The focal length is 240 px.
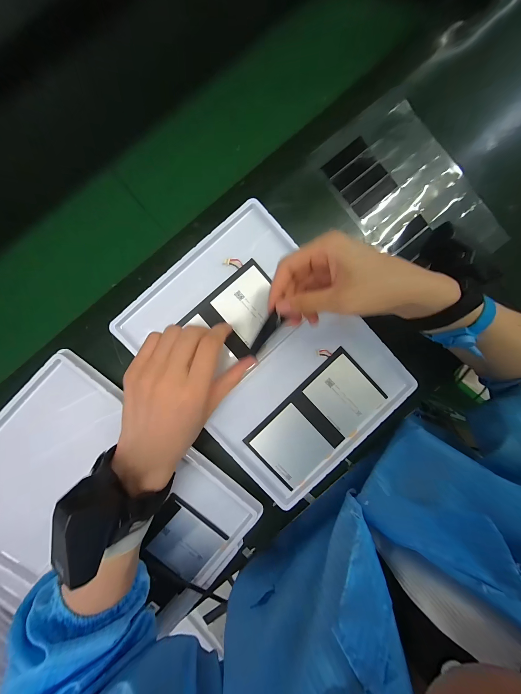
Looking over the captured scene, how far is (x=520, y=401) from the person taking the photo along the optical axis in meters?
0.249

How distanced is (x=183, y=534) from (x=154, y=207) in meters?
0.430

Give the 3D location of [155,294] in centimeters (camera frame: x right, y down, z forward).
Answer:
(-12.8, -6.4, 30.0)

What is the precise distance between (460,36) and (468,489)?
0.567 metres

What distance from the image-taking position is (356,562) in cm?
19.4

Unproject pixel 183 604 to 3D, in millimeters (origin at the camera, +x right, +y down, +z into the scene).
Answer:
(-97, 324, 309)

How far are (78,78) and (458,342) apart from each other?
1.923 feet

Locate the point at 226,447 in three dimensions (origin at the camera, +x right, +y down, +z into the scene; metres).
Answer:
(-0.043, 0.126, 0.307)

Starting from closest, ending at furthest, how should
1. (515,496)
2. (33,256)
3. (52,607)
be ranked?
(515,496)
(52,607)
(33,256)

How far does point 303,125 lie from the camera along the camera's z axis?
32.8 centimetres

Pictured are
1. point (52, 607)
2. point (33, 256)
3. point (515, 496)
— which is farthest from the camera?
point (33, 256)

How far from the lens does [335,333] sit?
1.059 ft

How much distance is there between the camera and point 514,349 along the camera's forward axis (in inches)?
9.55

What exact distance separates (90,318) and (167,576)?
0.348 metres

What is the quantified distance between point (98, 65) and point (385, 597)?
0.661 meters

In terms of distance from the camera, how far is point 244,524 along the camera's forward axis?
314 mm

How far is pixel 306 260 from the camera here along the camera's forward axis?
0.225 metres

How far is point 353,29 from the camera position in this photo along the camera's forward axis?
0.349 metres

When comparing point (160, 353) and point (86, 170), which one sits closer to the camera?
point (160, 353)

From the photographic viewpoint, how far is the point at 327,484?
341 millimetres

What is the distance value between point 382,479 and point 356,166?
0.392m

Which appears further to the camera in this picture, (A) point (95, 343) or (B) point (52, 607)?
(A) point (95, 343)
